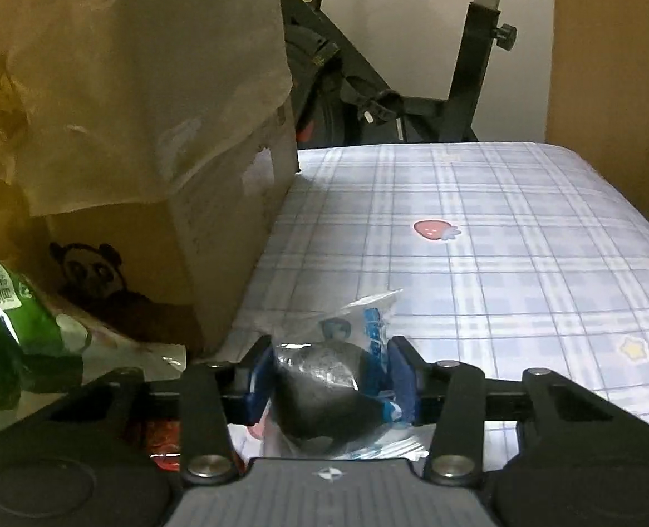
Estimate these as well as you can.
- Point to the cardboard box, then give the depth in centimetres. Return JSON.
- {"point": [111, 97], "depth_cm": 12}
- What's the camera's distance to the spot at pixel 386,114, in centimetres? Roughly is fine. Return JSON.
- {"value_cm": 77}
- Estimate the distance that separates the spot at pixel 390,416 and the spot at pixel 627,24. Measure in centimetres. Roughly is fine. Return JSON.
- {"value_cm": 44}
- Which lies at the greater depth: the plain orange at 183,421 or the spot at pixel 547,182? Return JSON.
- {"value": null}
- Camera distance of the cloth at 501,265, in centimetres? Roughly is fine. Return JSON.
- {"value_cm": 23}
